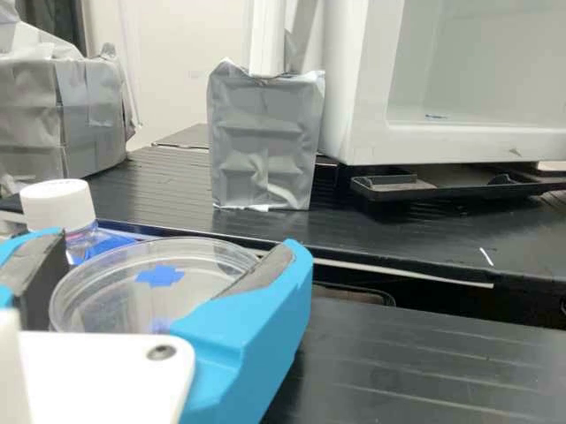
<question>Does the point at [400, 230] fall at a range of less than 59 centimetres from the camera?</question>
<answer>Yes.</answer>
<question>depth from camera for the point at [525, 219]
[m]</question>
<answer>0.352 metres.</answer>
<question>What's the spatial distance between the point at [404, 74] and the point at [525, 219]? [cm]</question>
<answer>38.3 centimetres.</answer>
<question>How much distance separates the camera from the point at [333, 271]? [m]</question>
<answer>0.281 metres.</answer>
